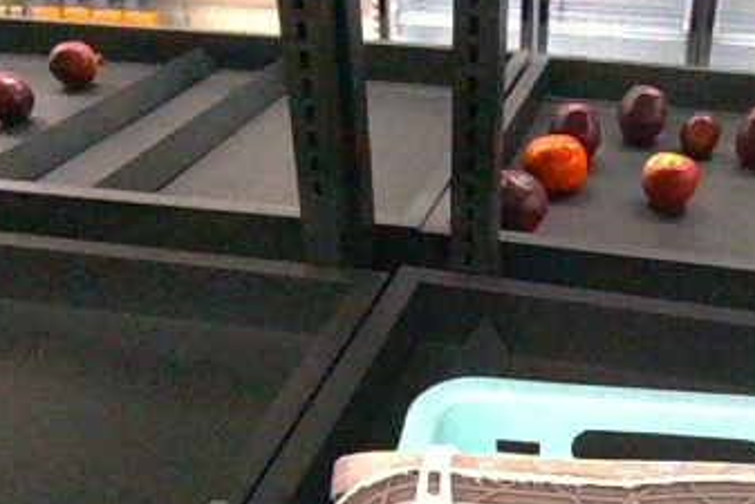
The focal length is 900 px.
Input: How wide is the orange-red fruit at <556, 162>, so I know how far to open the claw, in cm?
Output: 9.2 centimeters
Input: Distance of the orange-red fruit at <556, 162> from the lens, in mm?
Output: 1236 millimeters
